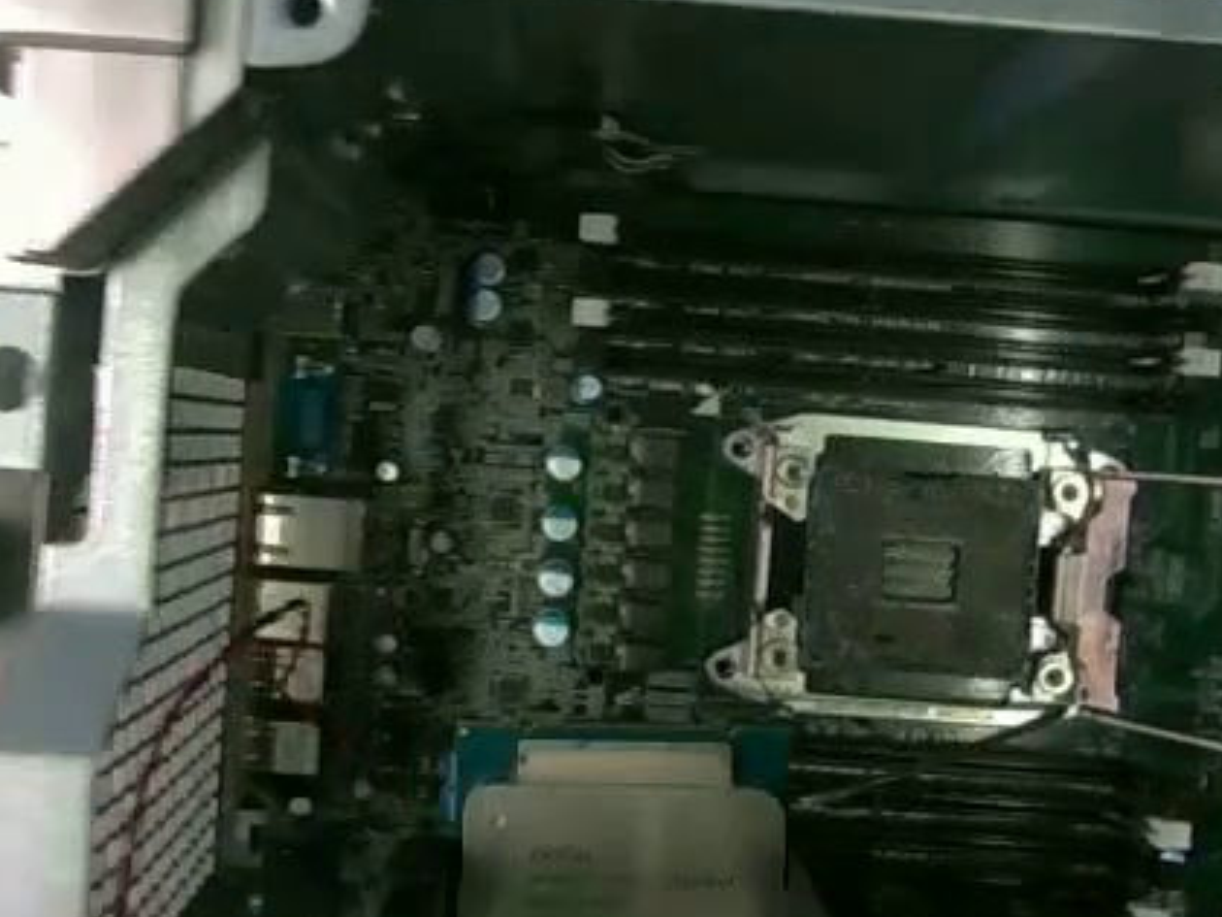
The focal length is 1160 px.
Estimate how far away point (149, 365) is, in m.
0.159
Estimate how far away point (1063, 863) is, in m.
0.293
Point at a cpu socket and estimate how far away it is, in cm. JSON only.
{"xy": [912, 569], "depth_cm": 29.3}
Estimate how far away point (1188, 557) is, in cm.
29.7
